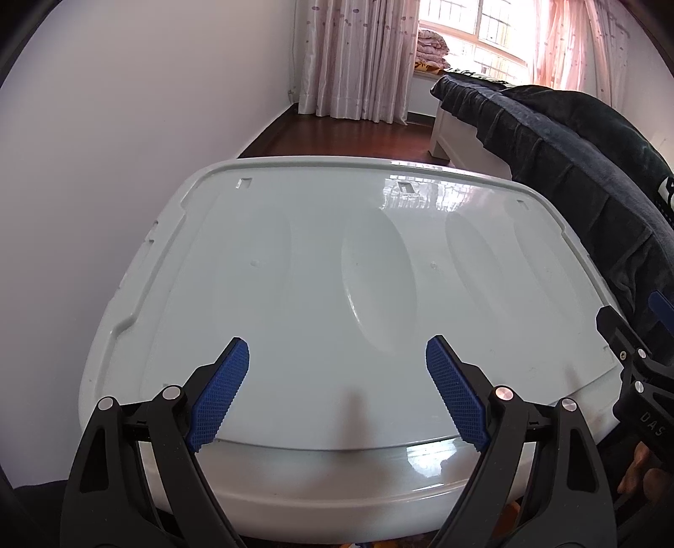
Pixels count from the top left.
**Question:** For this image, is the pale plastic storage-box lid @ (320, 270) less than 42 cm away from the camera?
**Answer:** yes

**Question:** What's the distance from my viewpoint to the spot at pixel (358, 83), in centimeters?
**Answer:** The spot at pixel (358, 83) sits about 147.4 cm away.

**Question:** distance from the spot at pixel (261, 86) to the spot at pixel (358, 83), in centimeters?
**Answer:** roughly 77.7 cm

